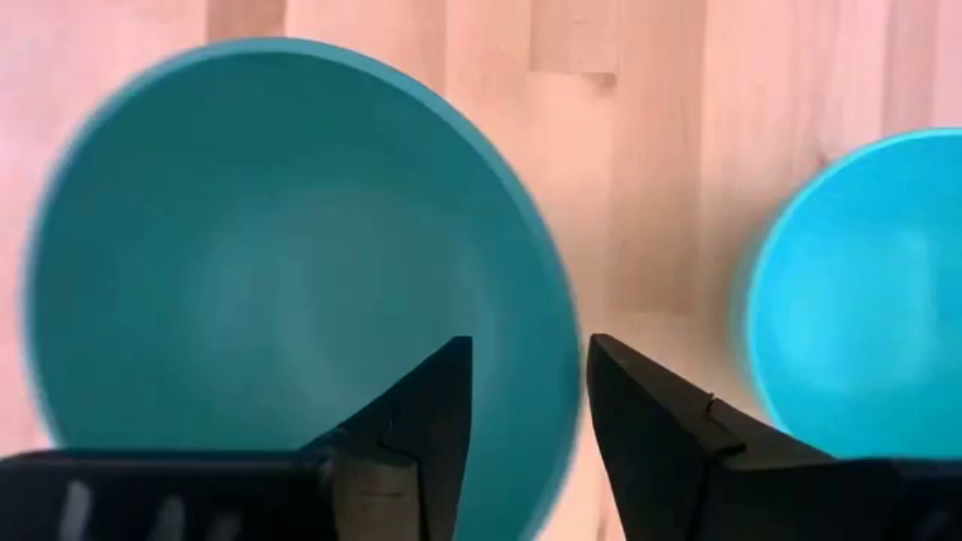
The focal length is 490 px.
Robot, how far forward along the tool axis is the turquoise bowl located at (865, 301) from your fingertips in m? Roughly is fine. Digits only.
=> 0.14
Where is the turquoise bowl located at (865, 301) left-right relative to the gripper fingers, and how far in m? Roughly is fine.
=> 0.19 right
